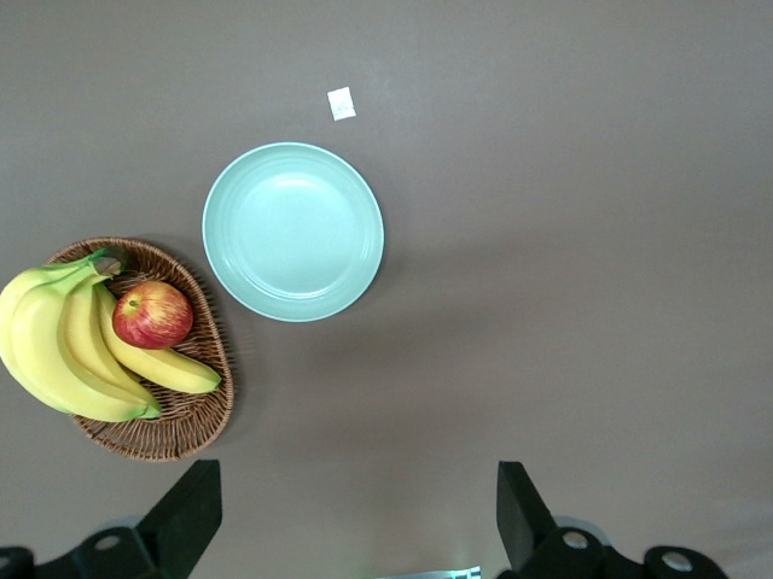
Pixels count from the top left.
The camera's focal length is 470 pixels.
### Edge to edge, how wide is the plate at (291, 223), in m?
0.197 meters

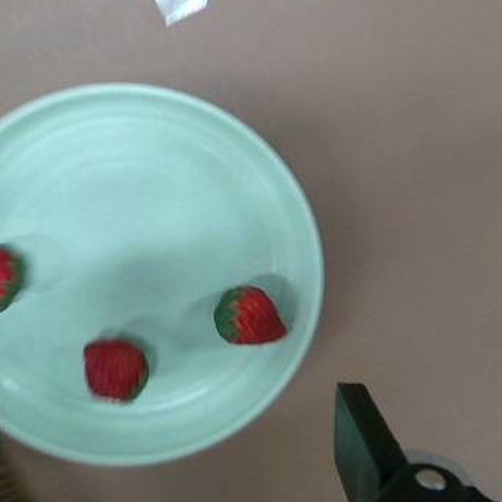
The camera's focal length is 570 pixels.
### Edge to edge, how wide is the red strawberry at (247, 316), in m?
0.033 meters

